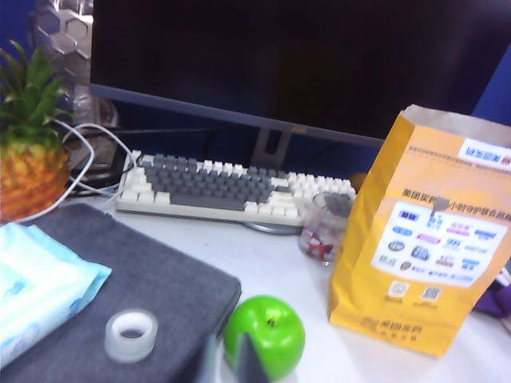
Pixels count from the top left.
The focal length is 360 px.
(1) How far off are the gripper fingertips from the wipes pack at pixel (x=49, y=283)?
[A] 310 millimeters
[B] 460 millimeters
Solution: [A] 310 millimeters
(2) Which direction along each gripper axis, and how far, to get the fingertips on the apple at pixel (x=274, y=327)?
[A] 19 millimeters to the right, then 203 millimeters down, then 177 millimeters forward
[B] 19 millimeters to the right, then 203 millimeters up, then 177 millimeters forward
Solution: [A] 19 millimeters to the right, then 203 millimeters down, then 177 millimeters forward
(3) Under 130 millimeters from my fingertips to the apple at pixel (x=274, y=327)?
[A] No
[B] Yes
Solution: [A] No
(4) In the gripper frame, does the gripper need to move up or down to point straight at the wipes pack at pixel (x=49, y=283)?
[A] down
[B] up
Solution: [A] down
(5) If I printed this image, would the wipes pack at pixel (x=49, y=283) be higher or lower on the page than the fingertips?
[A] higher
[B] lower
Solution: [A] higher
